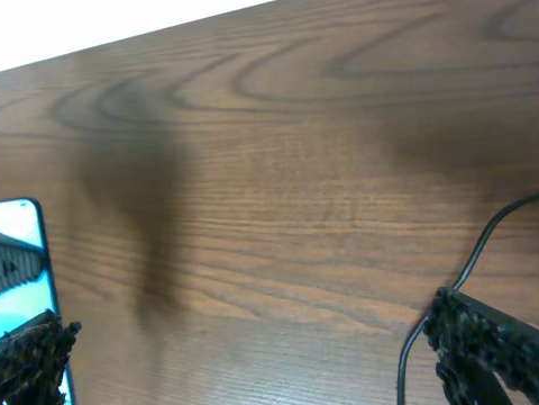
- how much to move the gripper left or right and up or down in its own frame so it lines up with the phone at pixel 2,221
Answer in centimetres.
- left 15.3cm, down 4.1cm
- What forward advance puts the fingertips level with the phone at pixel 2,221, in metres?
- 0.140m
